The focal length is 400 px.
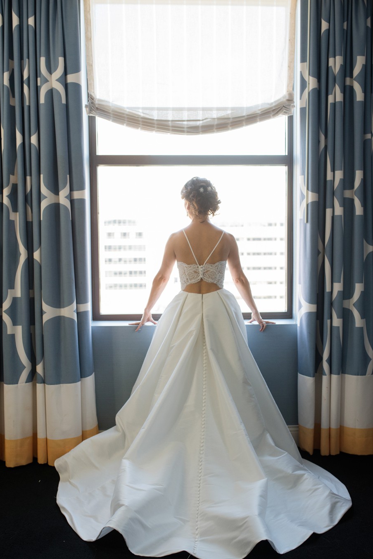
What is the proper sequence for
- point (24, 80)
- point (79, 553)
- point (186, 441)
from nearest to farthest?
1. point (79, 553)
2. point (186, 441)
3. point (24, 80)

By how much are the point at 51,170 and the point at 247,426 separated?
5.99 ft

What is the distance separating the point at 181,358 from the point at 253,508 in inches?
30.8

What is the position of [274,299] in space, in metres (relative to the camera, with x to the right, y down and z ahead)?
(0.61, 0.14, 2.81)

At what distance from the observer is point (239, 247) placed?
277 centimetres

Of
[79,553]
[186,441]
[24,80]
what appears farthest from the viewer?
[24,80]

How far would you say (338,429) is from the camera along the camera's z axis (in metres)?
2.51

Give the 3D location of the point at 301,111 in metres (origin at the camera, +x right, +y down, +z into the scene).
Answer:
(0.71, -1.03, 2.49)

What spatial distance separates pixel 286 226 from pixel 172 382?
1.36m

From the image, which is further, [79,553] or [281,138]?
[281,138]

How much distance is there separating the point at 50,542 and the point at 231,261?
1658mm

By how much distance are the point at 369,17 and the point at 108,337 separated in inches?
100

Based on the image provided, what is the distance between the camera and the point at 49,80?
2.39m

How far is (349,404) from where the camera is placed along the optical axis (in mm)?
2509

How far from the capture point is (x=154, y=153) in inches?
107

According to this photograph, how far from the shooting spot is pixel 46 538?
175cm

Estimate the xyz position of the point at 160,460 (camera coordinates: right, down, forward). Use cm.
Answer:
(-12, 87, 193)

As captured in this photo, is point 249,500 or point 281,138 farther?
point 281,138

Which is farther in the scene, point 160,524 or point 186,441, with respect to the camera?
point 186,441

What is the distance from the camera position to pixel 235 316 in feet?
7.67

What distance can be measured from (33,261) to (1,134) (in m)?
0.77

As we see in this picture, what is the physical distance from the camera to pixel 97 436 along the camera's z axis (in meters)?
2.31

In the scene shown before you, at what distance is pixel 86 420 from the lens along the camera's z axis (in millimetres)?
2505
